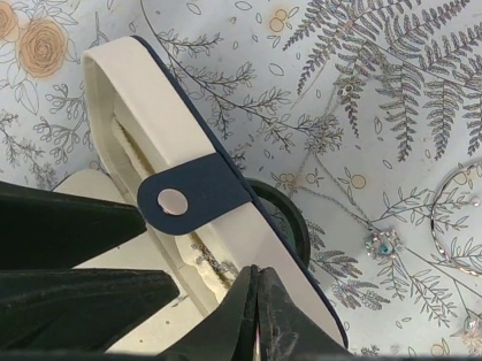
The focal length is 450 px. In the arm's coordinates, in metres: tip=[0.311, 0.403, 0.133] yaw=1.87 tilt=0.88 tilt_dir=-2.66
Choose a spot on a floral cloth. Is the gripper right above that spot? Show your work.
Floral cloth: pixel (356, 68)
Where the gripper would land: (305, 250)
Offset right in the image ≈ 0.029 m
Offset up in the image ≈ 0.106 m
Image right, in the arm's axes = (cos(yaw), sin(yaw)) = (cos(1.87), sin(1.87)) = (-0.295, 0.956)
Image up, in the arm's axes = (-sin(yaw), cos(yaw)) = (-0.956, -0.295)
Move = offset right × image right + offset up × image up = 0.029 × (-0.295, 0.956) + 0.106 × (-0.956, -0.295) = (-0.110, -0.004) m
Target = tip + move = (0.311, 0.403) + (-0.110, -0.004) = (0.201, 0.399) m
Length of the move = √((-0.110)² + (-0.004)²) = 0.110 m
Lined up (within 0.02 m)? 0.110 ≥ 0.02, so no
